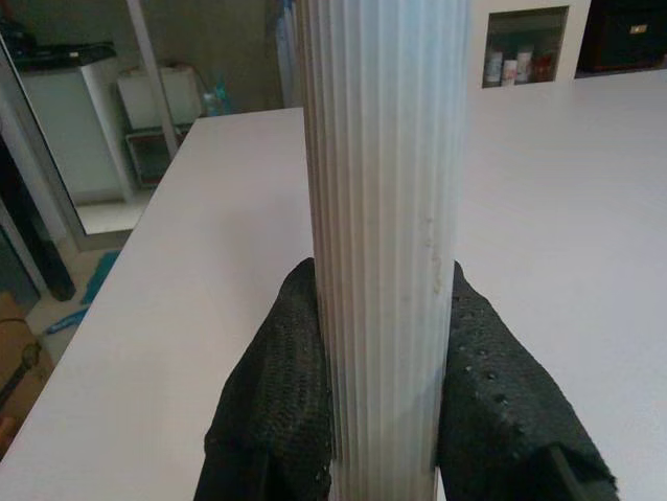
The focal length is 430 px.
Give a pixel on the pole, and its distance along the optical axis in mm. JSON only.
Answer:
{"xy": [380, 262], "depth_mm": 60}

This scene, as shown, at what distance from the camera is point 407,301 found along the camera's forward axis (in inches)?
2.41

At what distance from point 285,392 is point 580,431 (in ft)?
0.131

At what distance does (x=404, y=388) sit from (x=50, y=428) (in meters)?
0.226

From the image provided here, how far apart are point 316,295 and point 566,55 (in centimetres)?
148.2

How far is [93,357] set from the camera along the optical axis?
0.846ft

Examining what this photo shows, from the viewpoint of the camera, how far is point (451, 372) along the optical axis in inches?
2.57

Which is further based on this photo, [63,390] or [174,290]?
[174,290]

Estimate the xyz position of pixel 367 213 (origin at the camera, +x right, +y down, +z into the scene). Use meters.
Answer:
(0.005, -0.005, 0.059)

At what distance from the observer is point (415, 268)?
0.197ft

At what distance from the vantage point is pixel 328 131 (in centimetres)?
5.9

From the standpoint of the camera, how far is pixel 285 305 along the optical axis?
7.3cm

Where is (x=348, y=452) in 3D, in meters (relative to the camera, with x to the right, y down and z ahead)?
(0.003, 0.035, 0.074)

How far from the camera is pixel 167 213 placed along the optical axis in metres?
0.421

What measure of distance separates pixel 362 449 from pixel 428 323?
26 millimetres

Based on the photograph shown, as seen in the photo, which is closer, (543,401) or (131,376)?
(543,401)

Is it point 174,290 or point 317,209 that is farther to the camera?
point 174,290

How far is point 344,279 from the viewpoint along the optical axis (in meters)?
0.063
